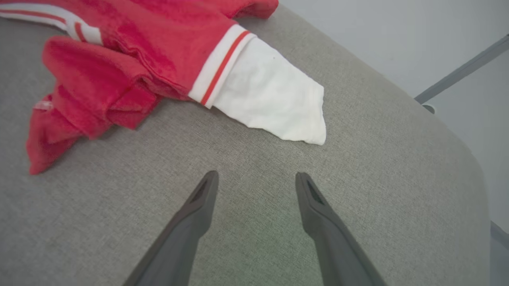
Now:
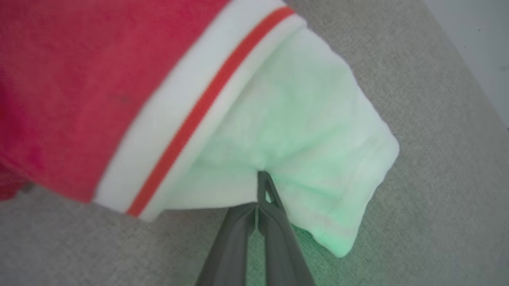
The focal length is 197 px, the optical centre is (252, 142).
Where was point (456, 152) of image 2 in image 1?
[359, 96]
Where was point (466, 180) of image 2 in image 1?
[372, 110]
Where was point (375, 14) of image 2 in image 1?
[291, 39]
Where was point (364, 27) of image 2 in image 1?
[287, 45]
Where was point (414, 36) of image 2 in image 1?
[316, 46]
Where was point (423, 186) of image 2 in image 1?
[344, 112]
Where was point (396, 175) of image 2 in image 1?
[326, 108]
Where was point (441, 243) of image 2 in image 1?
[368, 142]
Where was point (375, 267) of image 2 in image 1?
[330, 153]
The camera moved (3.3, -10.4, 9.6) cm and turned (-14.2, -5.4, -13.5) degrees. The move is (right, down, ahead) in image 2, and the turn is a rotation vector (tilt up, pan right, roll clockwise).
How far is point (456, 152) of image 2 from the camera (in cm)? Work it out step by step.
Same point in image 1: (359, 96)
Lens distortion: too large to triangulate
Estimated depth: about 16.3 cm
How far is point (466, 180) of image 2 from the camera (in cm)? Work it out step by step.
Same point in image 1: (372, 110)
Lens distortion: too large to triangulate
Estimated depth: about 16.4 cm
